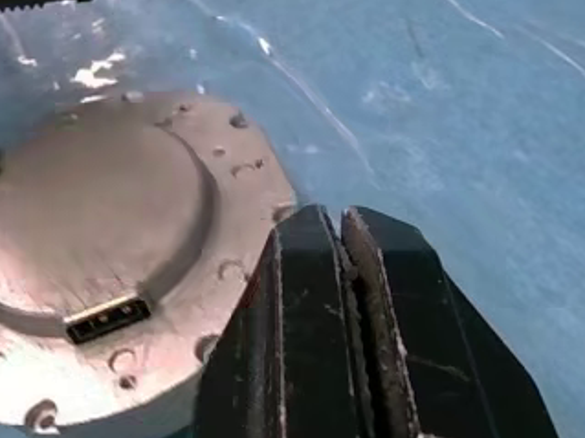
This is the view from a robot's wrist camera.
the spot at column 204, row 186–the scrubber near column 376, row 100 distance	not in view
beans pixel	not in this picture
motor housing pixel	column 68, row 407
